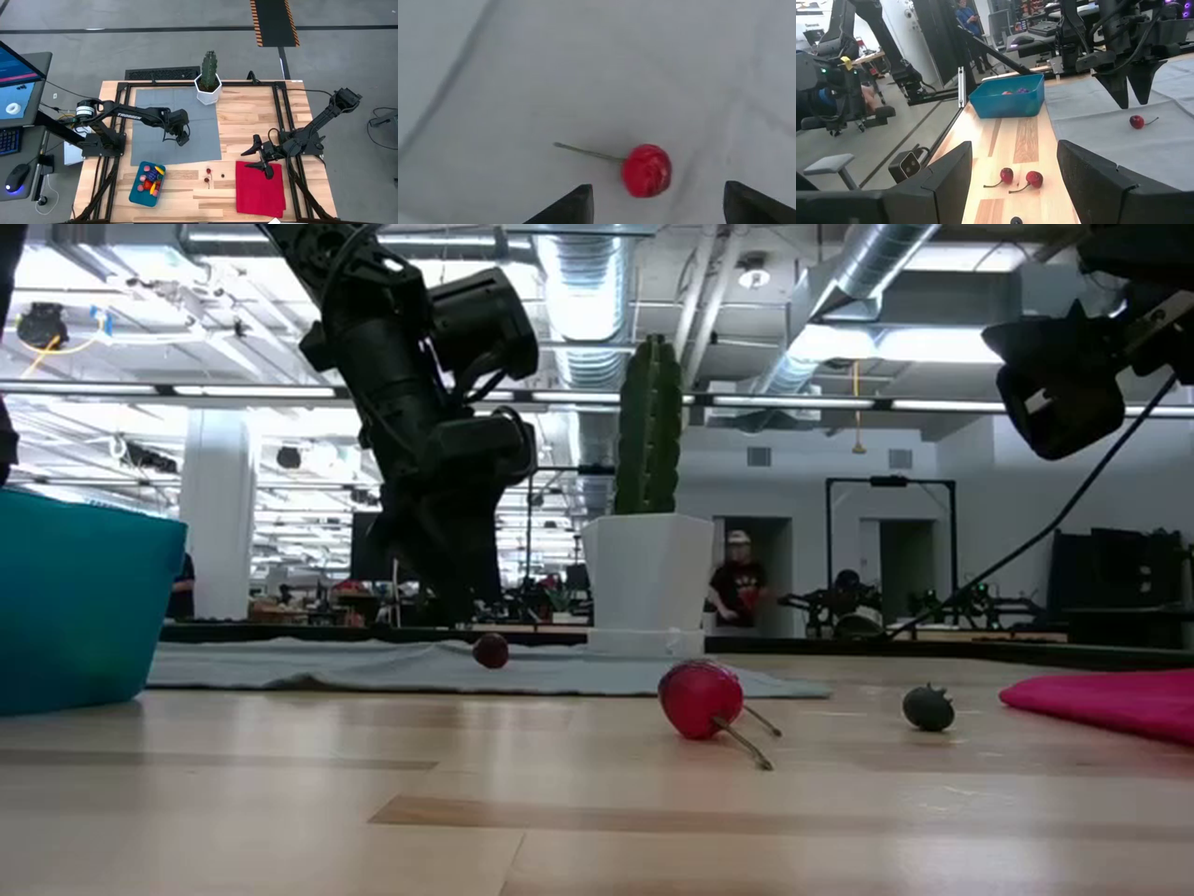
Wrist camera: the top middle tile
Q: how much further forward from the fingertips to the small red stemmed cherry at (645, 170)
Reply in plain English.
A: The axial distance from the jaws to the small red stemmed cherry at (645, 170) is 0.028 meters.
